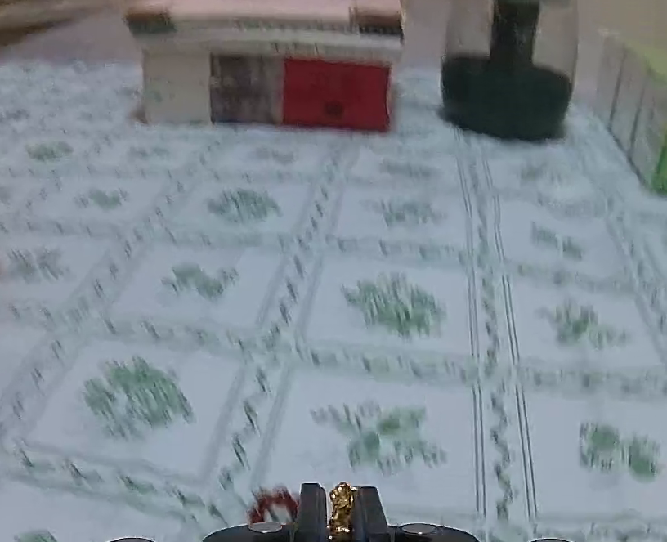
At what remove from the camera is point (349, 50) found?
467 millimetres

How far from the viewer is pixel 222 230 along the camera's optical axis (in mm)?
349

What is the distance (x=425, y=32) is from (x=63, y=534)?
3.080 ft

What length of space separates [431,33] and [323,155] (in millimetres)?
615

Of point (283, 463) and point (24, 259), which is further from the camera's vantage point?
point (24, 259)

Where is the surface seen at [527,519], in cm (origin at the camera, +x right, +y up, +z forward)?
(6.7, -8.4, 19.0)

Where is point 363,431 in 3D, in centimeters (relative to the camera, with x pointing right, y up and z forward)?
(1.1, -6.0, 22.5)

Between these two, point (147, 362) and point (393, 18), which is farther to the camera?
point (393, 18)

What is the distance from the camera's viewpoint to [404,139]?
488 mm

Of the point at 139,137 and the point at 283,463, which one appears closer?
the point at 283,463

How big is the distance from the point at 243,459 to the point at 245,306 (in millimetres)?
93

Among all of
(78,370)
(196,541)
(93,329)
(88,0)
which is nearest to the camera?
(196,541)

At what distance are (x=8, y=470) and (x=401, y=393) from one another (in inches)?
6.27

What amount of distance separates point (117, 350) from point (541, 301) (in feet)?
0.680

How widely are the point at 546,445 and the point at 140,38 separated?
0.444 meters

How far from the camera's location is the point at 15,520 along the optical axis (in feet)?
0.586

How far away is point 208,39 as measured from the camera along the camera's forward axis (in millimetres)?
473

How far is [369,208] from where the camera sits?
372 millimetres

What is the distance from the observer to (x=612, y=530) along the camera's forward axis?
0.183 m

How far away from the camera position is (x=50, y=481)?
0.195 meters

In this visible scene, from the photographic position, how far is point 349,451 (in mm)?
216

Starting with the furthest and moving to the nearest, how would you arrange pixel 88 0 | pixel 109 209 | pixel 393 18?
1. pixel 88 0
2. pixel 393 18
3. pixel 109 209

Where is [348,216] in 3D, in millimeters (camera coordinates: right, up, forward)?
(9, 33, 364)
